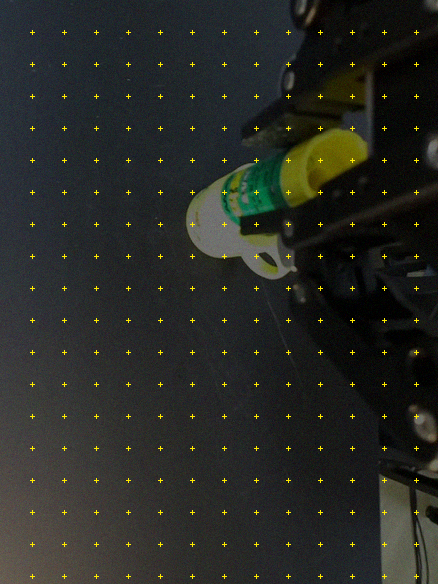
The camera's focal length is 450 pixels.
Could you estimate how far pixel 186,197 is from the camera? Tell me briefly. 19.5 inches or so.
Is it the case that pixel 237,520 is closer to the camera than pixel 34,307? nope
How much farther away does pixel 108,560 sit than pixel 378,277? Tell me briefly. Something like 13.3 inches.
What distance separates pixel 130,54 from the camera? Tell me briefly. About 18.5 inches.
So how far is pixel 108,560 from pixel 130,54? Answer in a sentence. I'd say 20.5 inches.
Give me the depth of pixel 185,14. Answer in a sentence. It's about 19.6 inches away.
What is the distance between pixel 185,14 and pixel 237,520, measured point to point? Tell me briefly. About 22.8 inches apart.
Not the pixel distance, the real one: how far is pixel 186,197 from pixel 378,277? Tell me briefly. About 15.6 inches.
